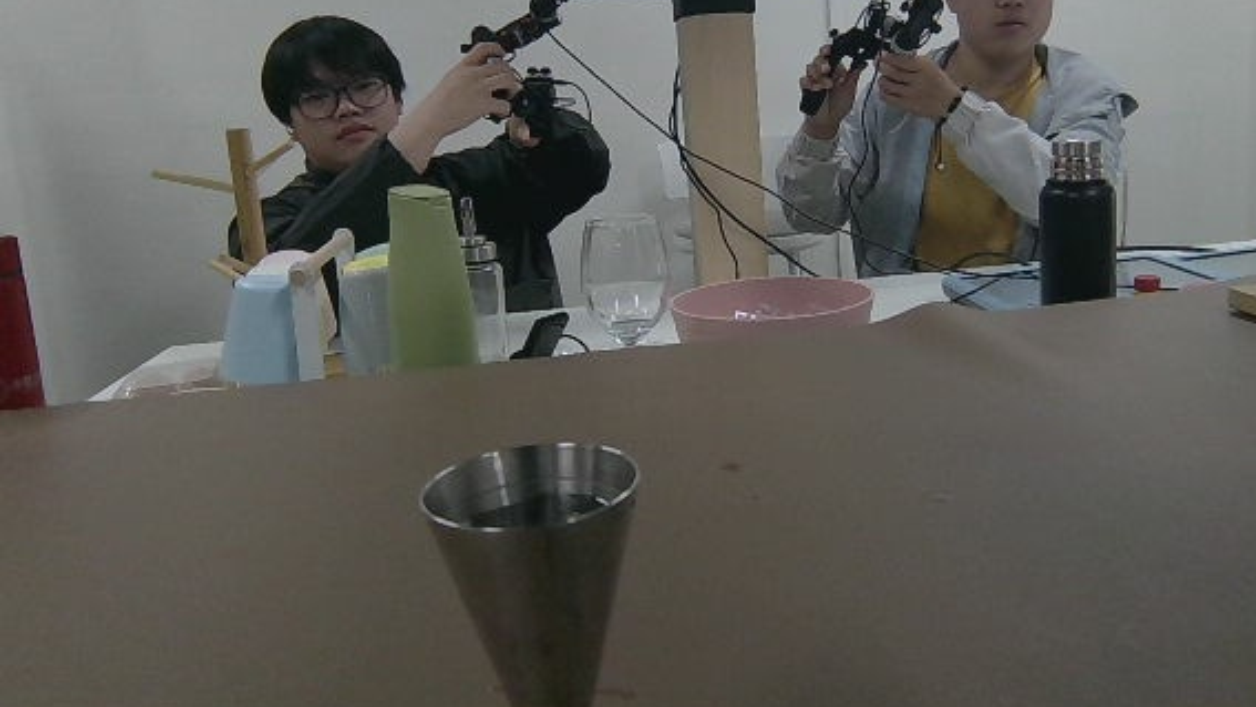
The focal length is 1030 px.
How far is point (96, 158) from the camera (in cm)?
245.5
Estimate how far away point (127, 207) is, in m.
2.482
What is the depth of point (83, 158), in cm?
244.9
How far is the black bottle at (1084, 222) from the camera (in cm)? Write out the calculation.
True size ≈ 6.9 cm
Edge pixels: (1040, 222), (1115, 222)
Apparent size = 1115 - 1040 = 75 px
Distance from the camera = focal length × true size / apparent size = 1030 × 6.9 / 75 = 94.8 cm
